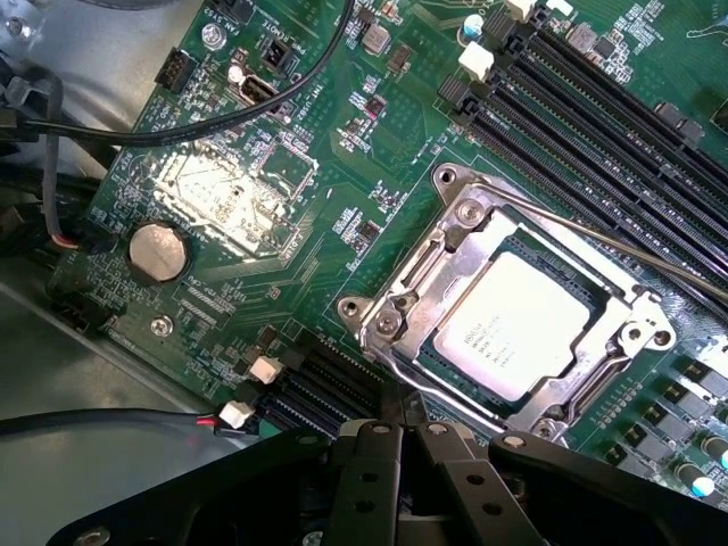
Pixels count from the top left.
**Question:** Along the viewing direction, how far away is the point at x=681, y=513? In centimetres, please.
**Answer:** About 7.7 cm

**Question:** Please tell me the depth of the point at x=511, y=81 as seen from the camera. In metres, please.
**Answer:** About 0.140 m

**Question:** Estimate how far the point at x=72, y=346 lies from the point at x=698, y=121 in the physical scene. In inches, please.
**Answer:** About 8.9 in

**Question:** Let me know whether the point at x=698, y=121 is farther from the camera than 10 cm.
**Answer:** Yep

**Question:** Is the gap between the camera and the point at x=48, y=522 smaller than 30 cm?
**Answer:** Yep

